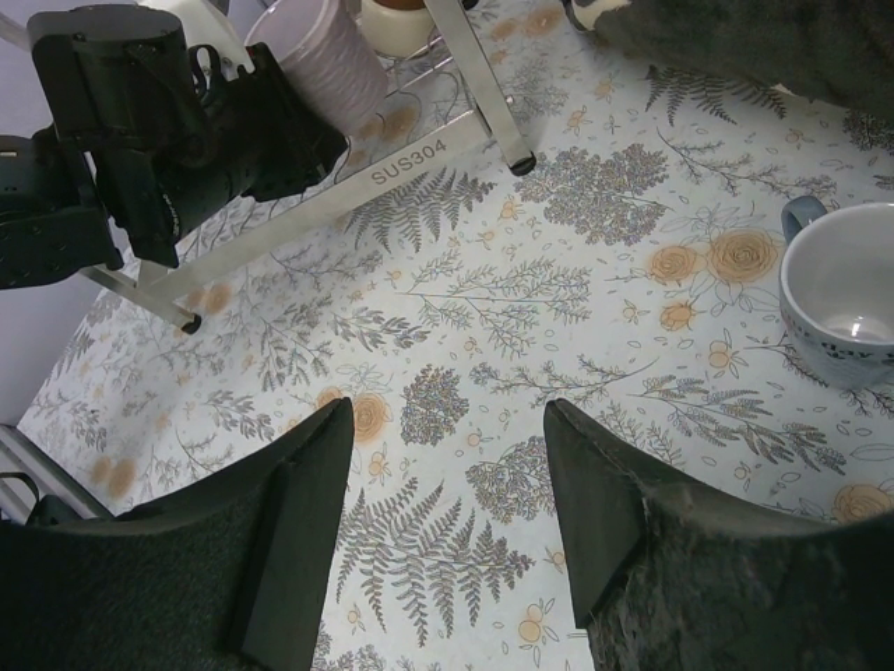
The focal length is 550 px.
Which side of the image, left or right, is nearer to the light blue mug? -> right
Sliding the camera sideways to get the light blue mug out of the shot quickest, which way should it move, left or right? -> left
